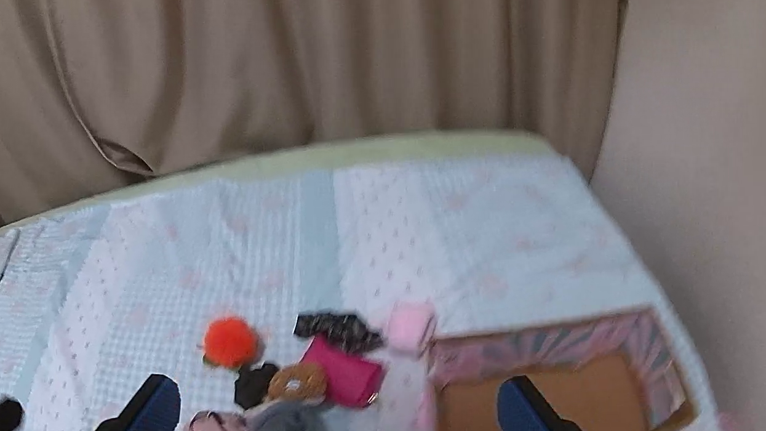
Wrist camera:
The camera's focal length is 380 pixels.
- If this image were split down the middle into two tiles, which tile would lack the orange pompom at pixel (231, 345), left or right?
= right
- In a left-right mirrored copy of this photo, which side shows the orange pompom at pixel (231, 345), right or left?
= right
